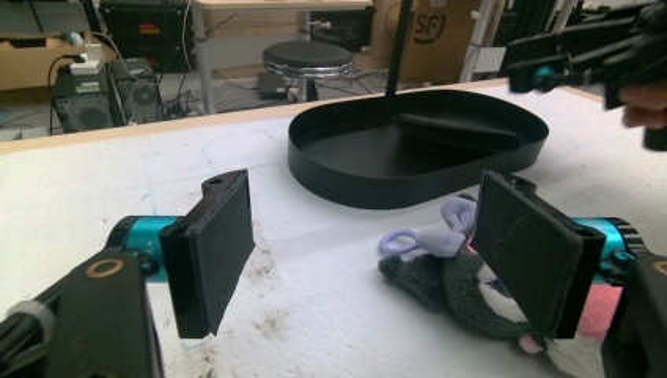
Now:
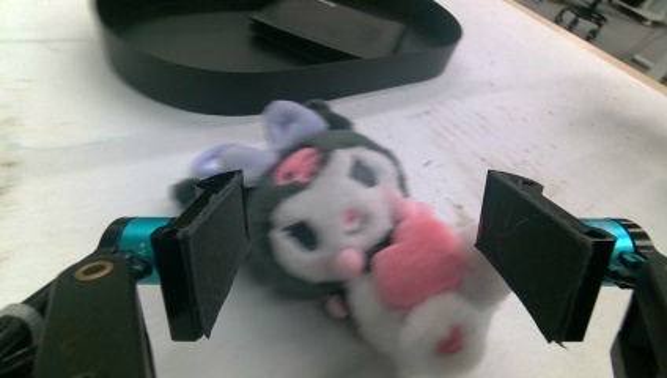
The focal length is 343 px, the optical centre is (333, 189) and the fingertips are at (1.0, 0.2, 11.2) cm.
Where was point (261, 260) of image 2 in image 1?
[474, 306]
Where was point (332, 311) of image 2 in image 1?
[526, 347]
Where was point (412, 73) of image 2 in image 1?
[515, 164]
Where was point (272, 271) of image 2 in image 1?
[484, 315]
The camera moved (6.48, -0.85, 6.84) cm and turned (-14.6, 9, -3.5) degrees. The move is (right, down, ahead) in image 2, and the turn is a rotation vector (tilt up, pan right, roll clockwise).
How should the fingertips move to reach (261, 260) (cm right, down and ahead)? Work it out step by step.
In image 1: (474, 306)
Lens distortion: small
With the camera's turn undone = (474, 306) rotated by (14.6, -9, 3.5) degrees = (405, 217)
Parallax in x = 405 - 261 = 144 px
Pixels from centre = 405 - 333 = 72 px
Depth = (focal length · move right - pixels from centre · move ahead) / parallax = (343 · 6.48 - 72 · 6.84) / 144 = (2222.64 - 492.48) / 144 = 1730.16 / 144 = 12.0 cm
Right of the camera = (x - centre x) · depth / focal length = (261 - 333) · 12.0 / 343 = -2.5 cm
Down from the camera = (y - centre y) · depth / focal length = (260 - 189) · 12.0 / 343 = 2.5 cm
Offset = (right, down, depth) - fingertips = (-2.5, 2.5, 12.0) - (1.0, 0.2, 11.2) = (-3.5, 2.3, 0.8) cm
Between the fingers? no
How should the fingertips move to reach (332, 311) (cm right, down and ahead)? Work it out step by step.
In image 1: (526, 347)
Lens distortion: small
With the camera's turn undone = (526, 347) rotated by (14.6, -9, 3.5) degrees = (443, 252)
Parallax in x = 443 - 332 = 111 px
Pixels from centre = 443 - 333 = 110 px
Depth = (focal length · move right - pixels from centre · move ahead) / parallax = (343 · 6.48 - 110 · 6.84) / 111 = (2222.64 - 752.4) / 111 = 1470.24 / 111 = 13.2 cm
Right of the camera = (x - centre x) · depth / focal length = (332 - 333) · 13.2 / 343 = 0.0 cm
Down from the camera = (y - centre y) · depth / focal length = (311 - 189) · 13.2 / 343 = 4.7 cm
Offset = (right, down, depth) - fingertips = (0.0, 4.7, 13.2) - (1.0, 0.2, 11.2) = (-1.0, 4.5, 2.0) cm
Between the fingers? no
